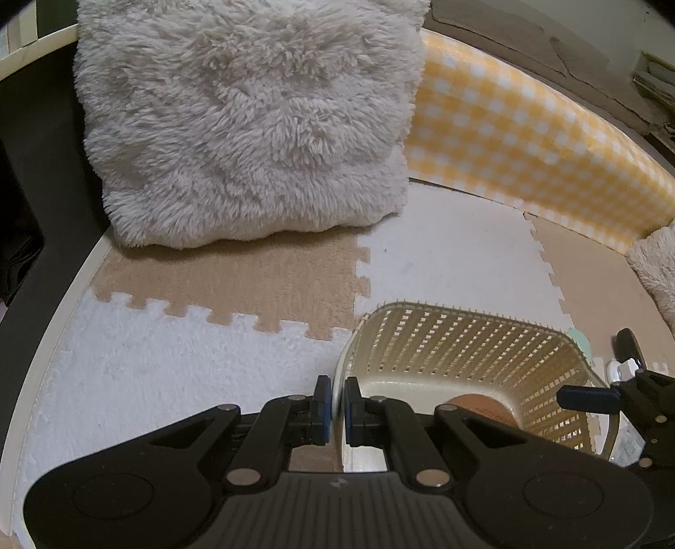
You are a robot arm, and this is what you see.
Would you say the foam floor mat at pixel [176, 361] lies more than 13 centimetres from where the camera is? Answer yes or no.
yes
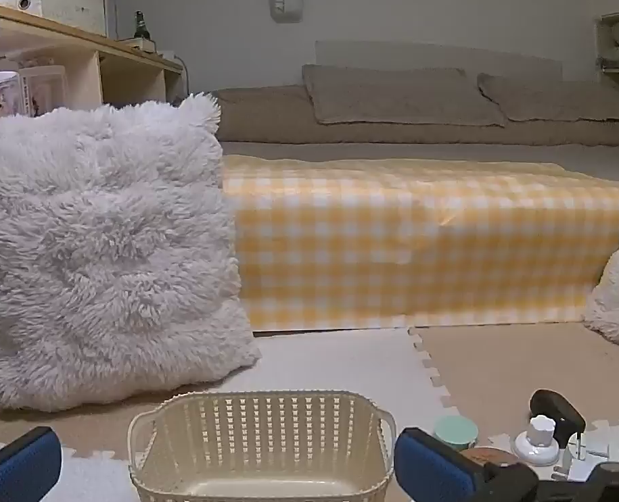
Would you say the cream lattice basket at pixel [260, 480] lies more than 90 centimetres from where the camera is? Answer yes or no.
no
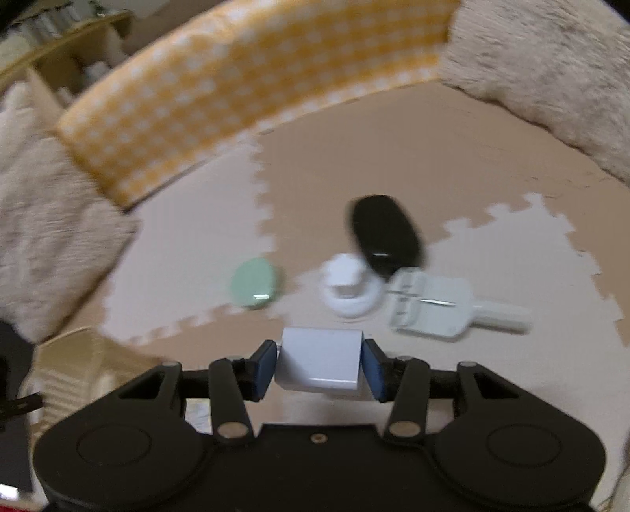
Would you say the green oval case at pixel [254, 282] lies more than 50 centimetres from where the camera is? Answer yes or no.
no
